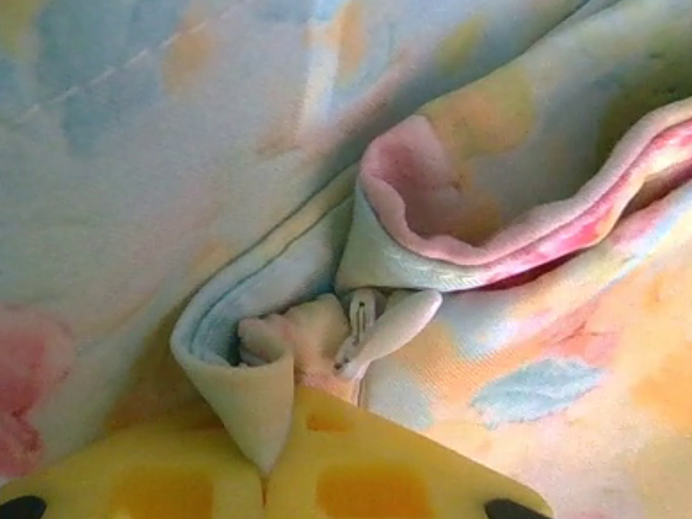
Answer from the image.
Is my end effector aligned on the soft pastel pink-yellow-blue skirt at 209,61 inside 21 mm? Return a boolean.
false

